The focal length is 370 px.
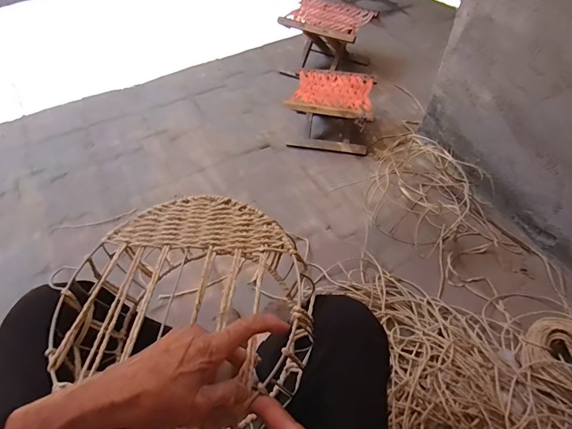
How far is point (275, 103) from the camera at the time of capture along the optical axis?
4.860ft

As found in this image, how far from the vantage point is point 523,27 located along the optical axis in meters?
0.874

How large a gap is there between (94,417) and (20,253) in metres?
1.042

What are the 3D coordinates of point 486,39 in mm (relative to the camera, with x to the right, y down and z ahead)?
(526, -458, 967)

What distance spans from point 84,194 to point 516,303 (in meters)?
1.318

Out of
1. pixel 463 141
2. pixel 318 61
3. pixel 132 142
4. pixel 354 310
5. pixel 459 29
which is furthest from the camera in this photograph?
pixel 318 61

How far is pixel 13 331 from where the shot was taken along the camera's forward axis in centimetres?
45.2

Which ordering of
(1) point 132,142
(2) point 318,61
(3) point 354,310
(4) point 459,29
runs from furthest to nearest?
1. (2) point 318,61
2. (1) point 132,142
3. (4) point 459,29
4. (3) point 354,310

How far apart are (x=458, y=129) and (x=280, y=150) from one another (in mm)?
587

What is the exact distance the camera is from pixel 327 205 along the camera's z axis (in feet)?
3.925

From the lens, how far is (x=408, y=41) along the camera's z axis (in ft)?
5.905

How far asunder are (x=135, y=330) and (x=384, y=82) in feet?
4.904

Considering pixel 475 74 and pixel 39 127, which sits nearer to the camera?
pixel 475 74

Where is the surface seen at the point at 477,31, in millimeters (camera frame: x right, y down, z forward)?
(507, -485, 977)

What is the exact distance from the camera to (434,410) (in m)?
0.762

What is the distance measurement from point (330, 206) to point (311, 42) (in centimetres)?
80.2

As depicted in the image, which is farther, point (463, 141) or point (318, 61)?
point (318, 61)

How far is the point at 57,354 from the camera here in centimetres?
40.4

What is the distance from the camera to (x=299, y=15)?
147.9 centimetres

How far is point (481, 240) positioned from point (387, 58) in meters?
0.953

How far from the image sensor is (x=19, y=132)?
1342 mm

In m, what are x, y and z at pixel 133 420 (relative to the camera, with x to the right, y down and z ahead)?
(-0.107, 0.144, 0.267)

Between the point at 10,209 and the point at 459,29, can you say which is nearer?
the point at 459,29
